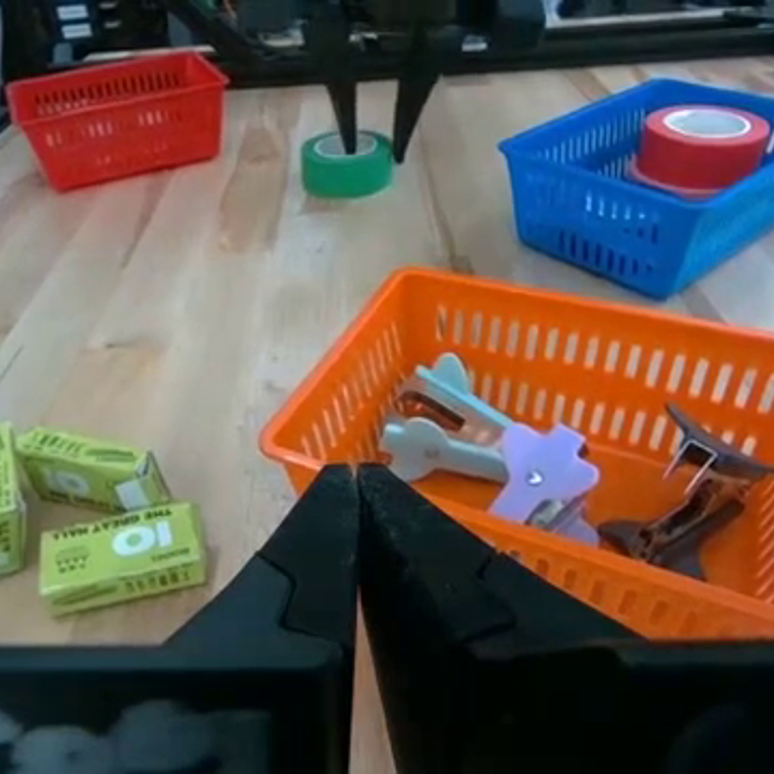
Query: Two boxes are each made to snugly fit one item, the green staple box @ (87,471) or the blue basket @ (646,237). Which box is made for the green staple box @ (87,471), the smaller box or the bigger box?
Result: the smaller box
Query: If the robot grabbed at the view's centre and missed the green staple box @ (87,471), on which side of the green staple box @ (87,471) did that attempt land, left or right?
Result: right
Query: Turning the photo upside down by flipping it top to bottom, on which side would the blue basket @ (646,237) appear, right or left?
Result: right
Query: Should a claim that the green staple box @ (87,471) takes up more space than the blue basket @ (646,237) be corrected?
Result: yes
Query: After turning this image 90 degrees to the left, is the green staple box @ (87,471) in the bottom or top half?
Result: bottom
